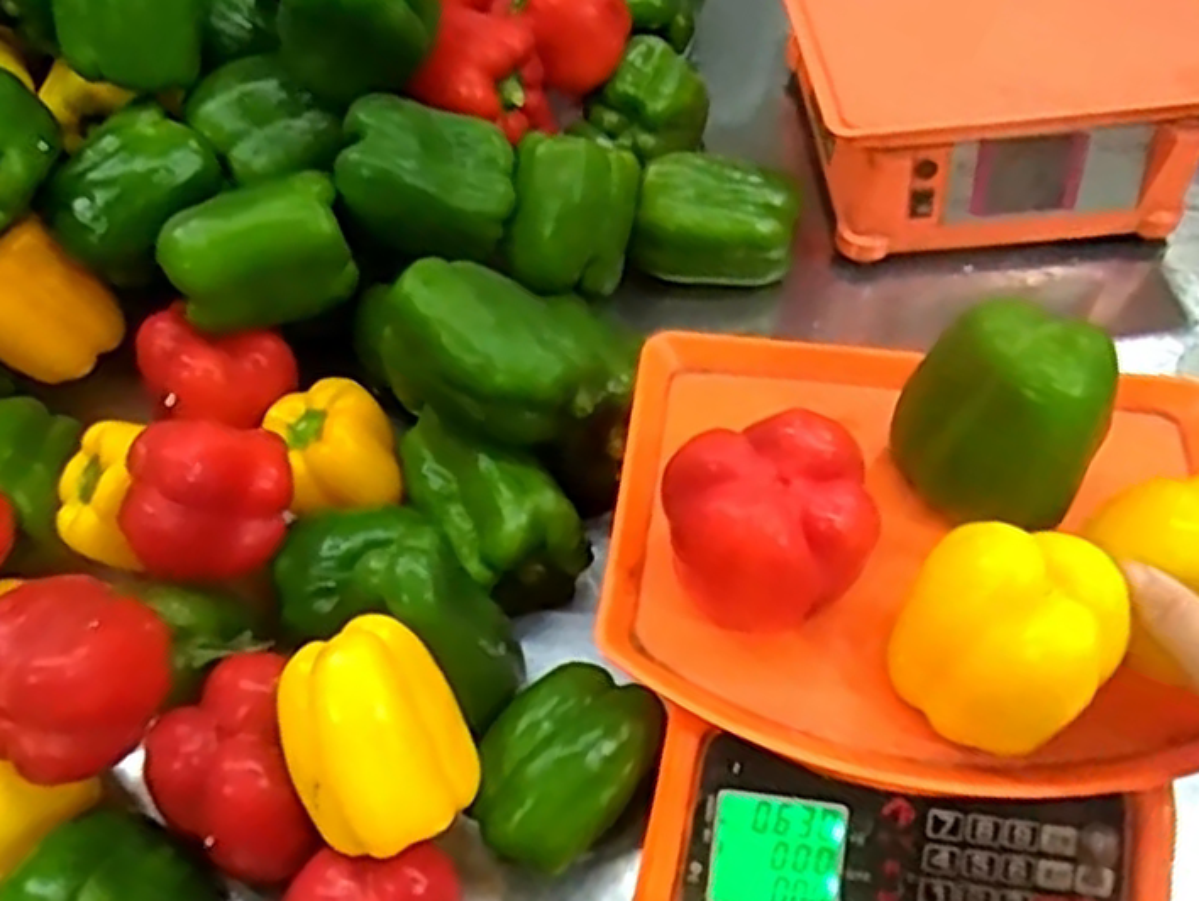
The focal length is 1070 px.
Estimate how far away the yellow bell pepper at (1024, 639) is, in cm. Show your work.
Endpoints: (889, 637), (1130, 637)
Physical size: about 9.5 cm
Apparent size = 1130 - 889 = 241 px
Distance = focal length * physical size / apparent size = 1070 * 9.5 / 241 = 42.2 cm
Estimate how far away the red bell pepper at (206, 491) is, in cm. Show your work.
Endpoints: (123, 499), (292, 499)
Physical size: about 8.7 cm
Apparent size = 292 - 123 = 169 px
Distance = focal length * physical size / apparent size = 1070 * 8.7 / 169 = 55.1 cm
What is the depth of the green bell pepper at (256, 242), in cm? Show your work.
Endpoints: (170, 284), (342, 230)
Physical size: about 10.3 cm
Apparent size = sqrt((342 - 170)^2 + (284 - 230)^2) = 180 px
Distance = focal length * physical size / apparent size = 1070 * 10.3 / 180 = 61.2 cm
